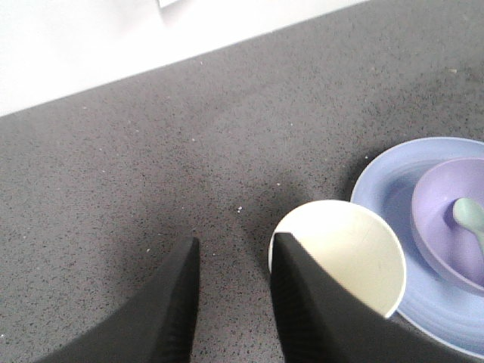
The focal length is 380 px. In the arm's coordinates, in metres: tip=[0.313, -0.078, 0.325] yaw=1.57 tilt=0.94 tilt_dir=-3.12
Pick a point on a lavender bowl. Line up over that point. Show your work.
Lavender bowl: pixel (448, 246)
Where the gripper would land: (236, 352)
Error right in the picture ≈ 0.206 m
Error up in the picture ≈ 0.091 m
Picture right, in the arm's axes = (cos(yaw), sin(yaw)) = (cos(1.57), sin(1.57)) = (0.001, 1.000)
Picture up, in the arm's axes = (-sin(yaw), cos(yaw)) = (-1.000, 0.001)
Move = error right × picture right + error up × picture up = 0.206 × (0.001, 1.000) + 0.091 × (-1.000, 0.001) = (-0.091, 0.206) m
Goal = tip + move = (0.313, -0.078) + (-0.091, 0.206) = (0.222, 0.128) m
Distance to move = √((-0.091)² + 0.206²) = 0.225 m
Lined up to begin with (within 0.02 m)? 0.225 ≥ 0.02, so no
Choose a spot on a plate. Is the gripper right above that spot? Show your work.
Plate: pixel (446, 311)
Where the gripper would land: (236, 352)
Error right in the picture ≈ 0.183 m
Error up in the picture ≈ 0.029 m
Picture right, in the arm's axes = (cos(yaw), sin(yaw)) = (cos(1.57), sin(1.57)) = (0.001, 1.000)
Picture up, in the arm's axes = (-sin(yaw), cos(yaw)) = (-1.000, 0.001)
Move = error right × picture right + error up × picture up = 0.183 × (0.001, 1.000) + 0.029 × (-1.000, 0.001) = (-0.029, 0.183) m
Goal = tip + move = (0.313, -0.078) + (-0.029, 0.183) = (0.284, 0.105) m
Distance to move = √((-0.029)² + 0.183²) = 0.185 m
Lined up (within 0.02 m)? 0.185 ≥ 0.02, so no
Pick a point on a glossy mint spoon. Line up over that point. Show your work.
Glossy mint spoon: pixel (467, 212)
Where the gripper would land: (236, 352)
Error right in the picture ≈ 0.235 m
Error up in the picture ≈ 0.125 m
Picture right, in the arm's axes = (cos(yaw), sin(yaw)) = (cos(1.57), sin(1.57)) = (0.001, 1.000)
Picture up, in the arm's axes = (-sin(yaw), cos(yaw)) = (-1.000, 0.001)
Move = error right × picture right + error up × picture up = 0.235 × (0.001, 1.000) + 0.125 × (-1.000, 0.001) = (-0.125, 0.235) m
Goal = tip + move = (0.313, -0.078) + (-0.125, 0.235) = (0.188, 0.157) m
Distance to move = √((-0.125)² + 0.235²) = 0.266 m
Lined up to begin with (within 0.02 m)? 0.266 ≥ 0.02, so no
